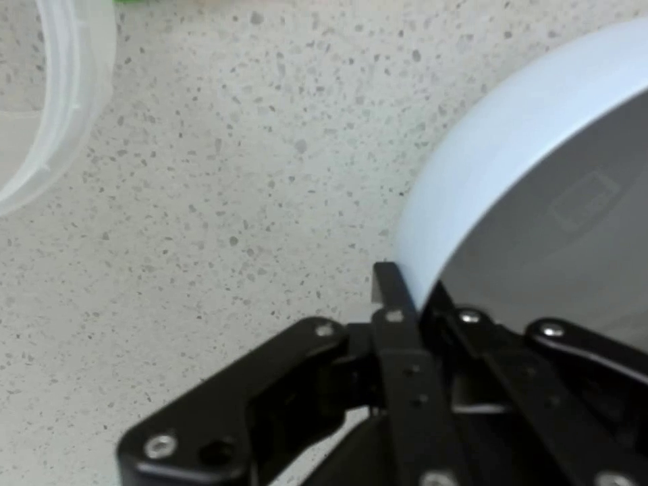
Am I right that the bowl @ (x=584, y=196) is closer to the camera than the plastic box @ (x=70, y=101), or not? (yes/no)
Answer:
no
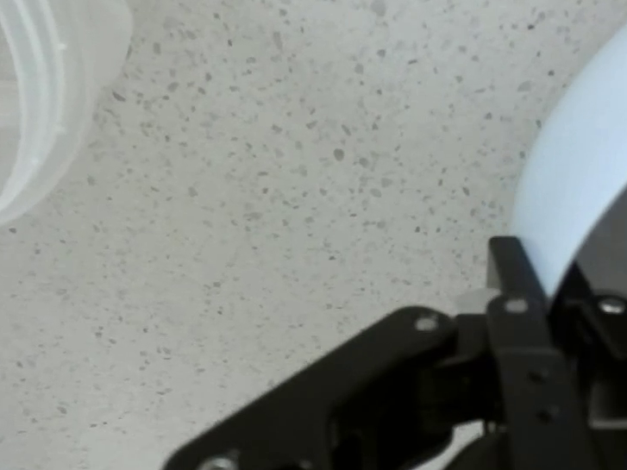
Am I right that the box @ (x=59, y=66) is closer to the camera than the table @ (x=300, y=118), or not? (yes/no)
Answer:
yes
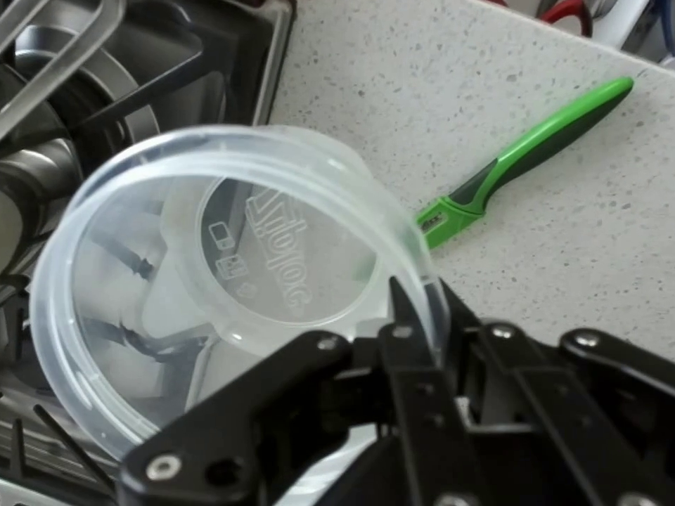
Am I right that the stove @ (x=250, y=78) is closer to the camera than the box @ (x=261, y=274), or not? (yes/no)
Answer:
no
